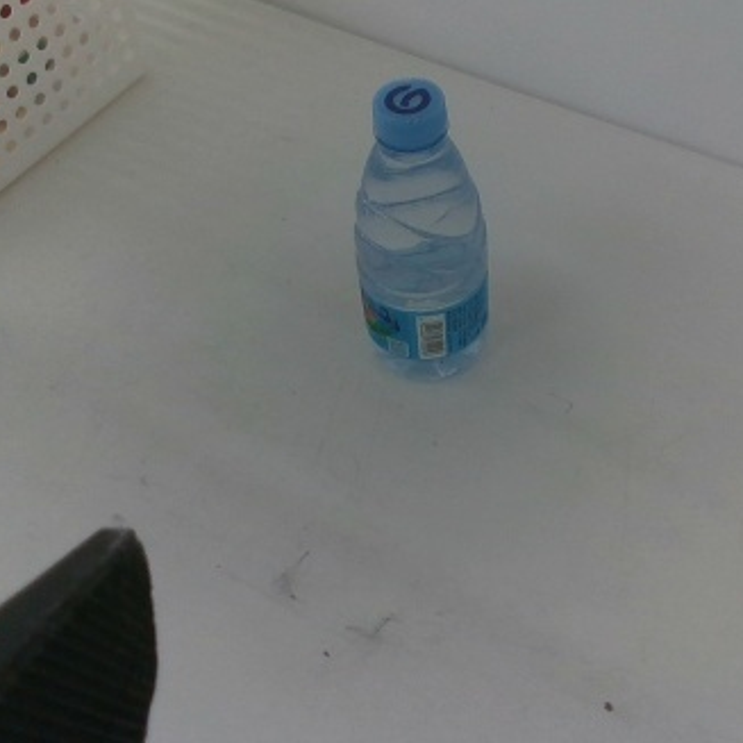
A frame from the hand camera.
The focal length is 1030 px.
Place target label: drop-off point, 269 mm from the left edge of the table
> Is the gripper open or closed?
Can't tell; only one dark part is visible
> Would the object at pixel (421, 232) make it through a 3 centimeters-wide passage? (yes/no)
no
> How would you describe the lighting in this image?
Dim and rather flat
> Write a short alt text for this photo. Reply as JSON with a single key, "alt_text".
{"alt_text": "A small clear plastic water bottle with a blue cap and blue label standing on a scuffed white surface, with part of a white perforated basket at the top left and a dark gripper part at the lower left."}
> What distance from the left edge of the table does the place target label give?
269 mm
